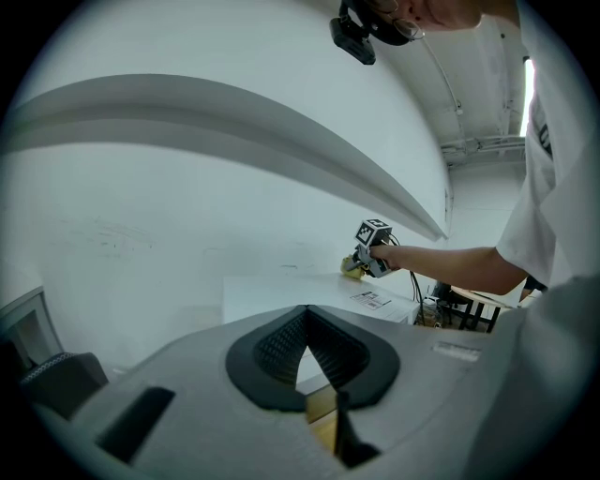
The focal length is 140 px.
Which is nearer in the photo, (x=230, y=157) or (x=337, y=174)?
(x=230, y=157)

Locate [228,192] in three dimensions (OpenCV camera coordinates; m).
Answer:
(-0.246, -0.155, 0.428)

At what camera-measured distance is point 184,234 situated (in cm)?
37.0

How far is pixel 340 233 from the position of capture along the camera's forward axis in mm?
676

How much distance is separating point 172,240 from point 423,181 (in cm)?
148.9

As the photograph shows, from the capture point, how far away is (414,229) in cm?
115.8

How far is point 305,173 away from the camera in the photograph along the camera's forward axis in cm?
55.9

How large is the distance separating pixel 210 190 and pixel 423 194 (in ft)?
4.23

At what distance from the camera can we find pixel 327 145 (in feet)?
1.60

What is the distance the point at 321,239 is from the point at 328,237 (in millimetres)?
43

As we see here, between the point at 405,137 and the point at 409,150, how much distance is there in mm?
93

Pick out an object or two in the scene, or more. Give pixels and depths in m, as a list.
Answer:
- cloth (353, 269): 0.441 m

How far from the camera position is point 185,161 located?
1.137ft

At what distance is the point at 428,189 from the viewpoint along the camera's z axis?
36.15 inches

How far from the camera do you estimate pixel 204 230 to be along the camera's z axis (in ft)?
1.32

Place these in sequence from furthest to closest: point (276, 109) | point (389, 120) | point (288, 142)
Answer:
point (389, 120) → point (288, 142) → point (276, 109)

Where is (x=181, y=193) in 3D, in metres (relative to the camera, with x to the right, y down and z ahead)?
(-0.380, -0.144, 0.355)

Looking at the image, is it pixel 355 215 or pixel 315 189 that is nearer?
pixel 315 189
